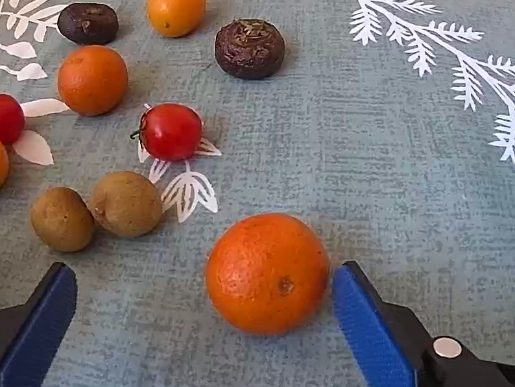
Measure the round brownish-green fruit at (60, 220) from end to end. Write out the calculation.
True span: about 2.7 cm
Endpoints: (44, 192), (78, 250)
Span in pixels = sqrt((78 - 44)^2 + (250 - 192)^2) = 67 px
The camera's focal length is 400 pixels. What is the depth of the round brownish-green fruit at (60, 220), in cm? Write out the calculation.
Depth = focal length * true span / span in pixels = 400 * 2.7 / 67 = 16.1 cm
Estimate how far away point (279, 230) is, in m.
0.12
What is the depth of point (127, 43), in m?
0.26
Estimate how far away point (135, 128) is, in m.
0.20
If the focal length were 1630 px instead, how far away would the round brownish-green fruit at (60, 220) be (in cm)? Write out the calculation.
Depth = focal length * true span / span in pixels = 1630 * 2.7 / 67 = 65.7 cm
